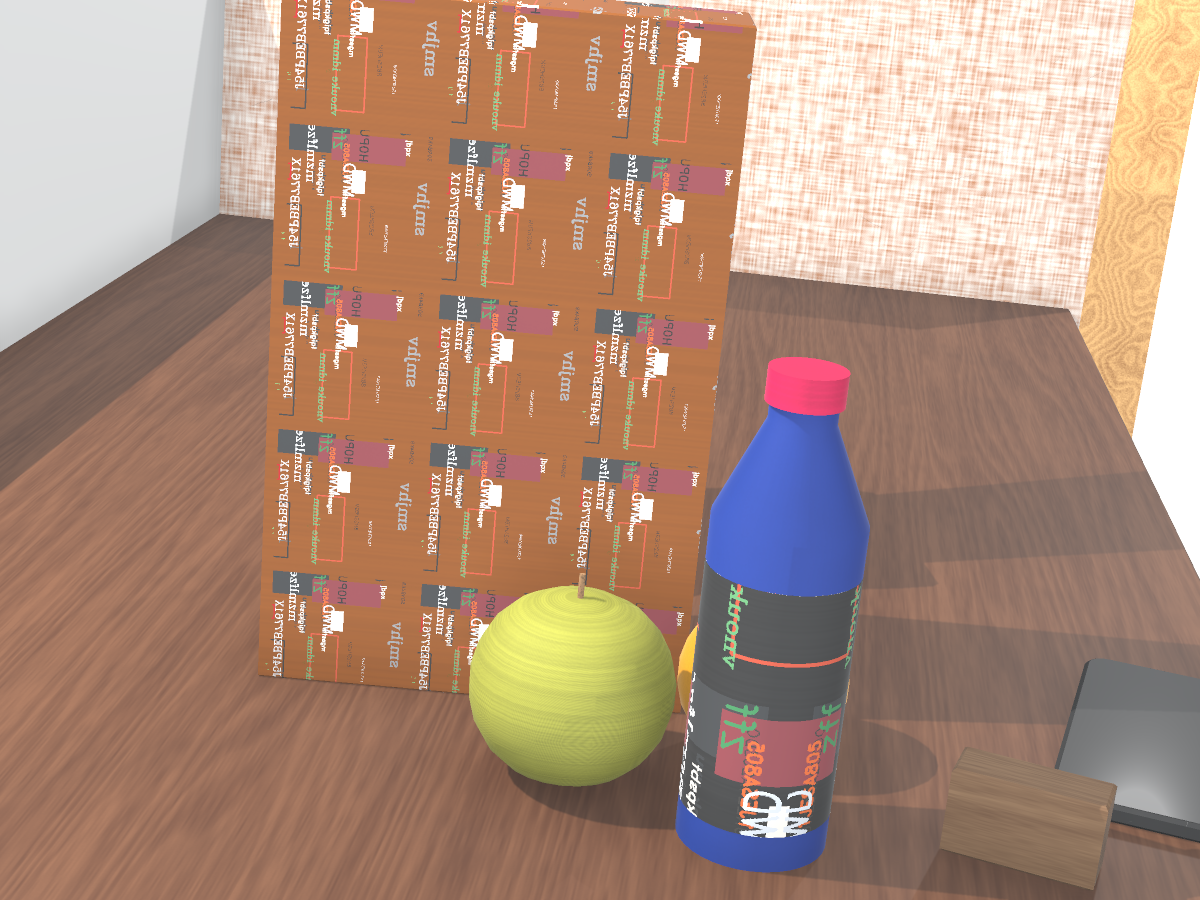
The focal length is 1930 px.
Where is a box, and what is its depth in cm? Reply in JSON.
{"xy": [491, 319], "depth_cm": 80.2}
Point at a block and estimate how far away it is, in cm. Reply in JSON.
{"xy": [1028, 817], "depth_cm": 74.4}
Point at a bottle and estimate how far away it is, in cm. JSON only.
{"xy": [775, 633], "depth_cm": 70.4}
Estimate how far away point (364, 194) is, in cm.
78.7
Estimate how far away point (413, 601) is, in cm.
84.3
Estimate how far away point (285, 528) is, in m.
0.834
